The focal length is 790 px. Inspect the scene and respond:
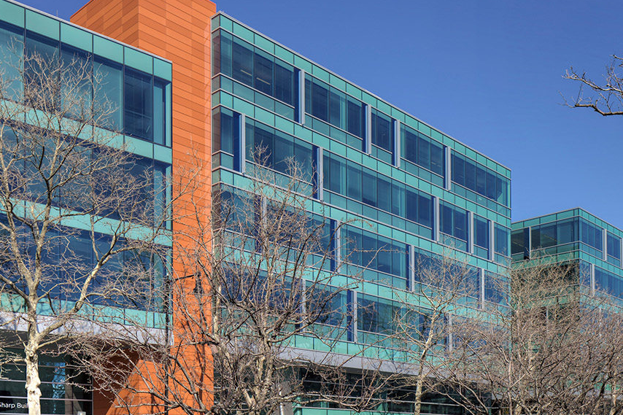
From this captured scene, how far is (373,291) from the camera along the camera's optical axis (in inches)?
1815

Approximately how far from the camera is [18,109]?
1009 inches

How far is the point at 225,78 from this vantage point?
38.5 metres

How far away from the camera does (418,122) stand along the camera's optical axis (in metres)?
53.3

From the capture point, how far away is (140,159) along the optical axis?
3382 centimetres

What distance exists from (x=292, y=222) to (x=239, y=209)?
1326 cm

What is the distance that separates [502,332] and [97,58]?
2031 centimetres

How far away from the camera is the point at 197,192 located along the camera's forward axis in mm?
33007

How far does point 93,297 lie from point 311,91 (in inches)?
776

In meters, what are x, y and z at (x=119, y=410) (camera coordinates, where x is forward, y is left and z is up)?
(33.48, 8.39, -8.88)

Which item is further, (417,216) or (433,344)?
(417,216)

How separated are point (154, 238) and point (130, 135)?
13030 millimetres

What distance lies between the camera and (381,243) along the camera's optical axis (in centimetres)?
4816

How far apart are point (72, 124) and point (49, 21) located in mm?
7293

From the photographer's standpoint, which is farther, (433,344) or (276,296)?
(433,344)

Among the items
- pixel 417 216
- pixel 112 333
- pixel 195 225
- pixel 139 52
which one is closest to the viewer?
pixel 112 333

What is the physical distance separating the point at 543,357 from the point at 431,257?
77.9ft

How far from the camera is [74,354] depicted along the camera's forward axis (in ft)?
71.2

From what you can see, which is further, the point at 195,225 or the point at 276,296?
the point at 195,225

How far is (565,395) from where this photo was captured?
27728mm

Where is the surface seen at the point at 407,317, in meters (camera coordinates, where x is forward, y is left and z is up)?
(46.92, -5.58, -6.48)

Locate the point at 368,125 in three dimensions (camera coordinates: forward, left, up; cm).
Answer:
(4823, -329, 483)

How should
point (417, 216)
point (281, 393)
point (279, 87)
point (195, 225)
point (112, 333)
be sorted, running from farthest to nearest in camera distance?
point (417, 216) → point (279, 87) → point (195, 225) → point (112, 333) → point (281, 393)
